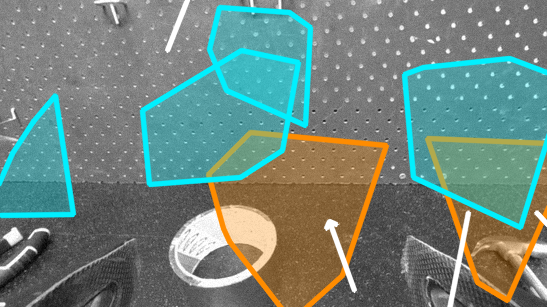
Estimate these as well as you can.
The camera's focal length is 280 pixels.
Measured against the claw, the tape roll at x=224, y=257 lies left.
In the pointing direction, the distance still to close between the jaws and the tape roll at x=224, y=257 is 0.13 metres.
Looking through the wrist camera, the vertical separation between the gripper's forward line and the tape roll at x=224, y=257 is 0.16 metres down.
